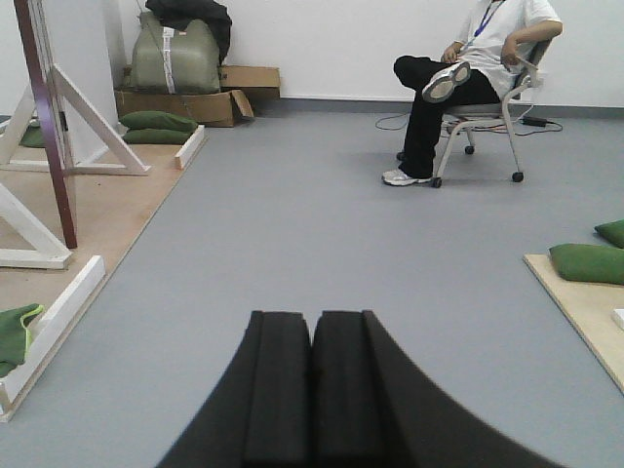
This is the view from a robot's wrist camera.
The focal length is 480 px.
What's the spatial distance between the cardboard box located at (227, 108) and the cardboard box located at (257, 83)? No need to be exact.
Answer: approximately 14 inches
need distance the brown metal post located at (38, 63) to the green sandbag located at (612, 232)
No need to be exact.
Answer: approximately 90 inches
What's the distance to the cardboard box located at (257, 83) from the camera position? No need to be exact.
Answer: approximately 144 inches
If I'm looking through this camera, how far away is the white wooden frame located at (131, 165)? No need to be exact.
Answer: approximately 102 inches
